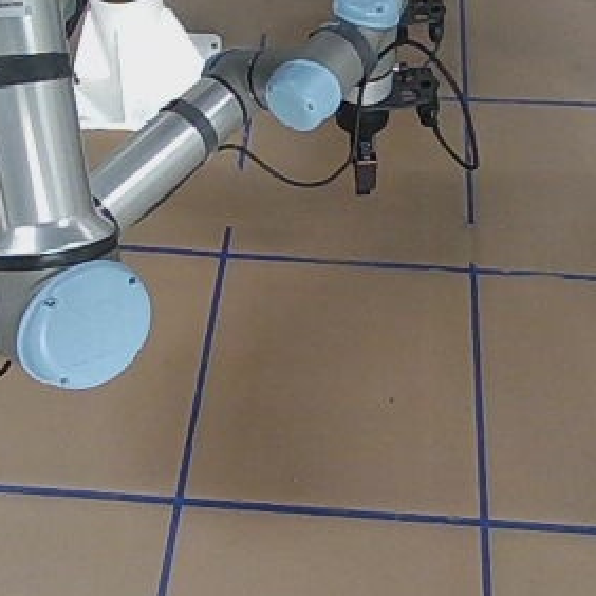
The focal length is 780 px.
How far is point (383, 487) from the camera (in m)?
1.03
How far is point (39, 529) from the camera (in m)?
1.00
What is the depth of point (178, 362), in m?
1.14
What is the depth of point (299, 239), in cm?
127.0
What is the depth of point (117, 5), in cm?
129.0
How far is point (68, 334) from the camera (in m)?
0.65
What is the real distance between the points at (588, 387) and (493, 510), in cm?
24.1
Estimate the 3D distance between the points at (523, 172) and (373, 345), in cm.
44.4
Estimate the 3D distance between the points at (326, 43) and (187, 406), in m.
0.54
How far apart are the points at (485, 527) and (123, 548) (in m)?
0.46
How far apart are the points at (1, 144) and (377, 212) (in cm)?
76.1
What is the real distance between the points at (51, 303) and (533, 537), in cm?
68.0
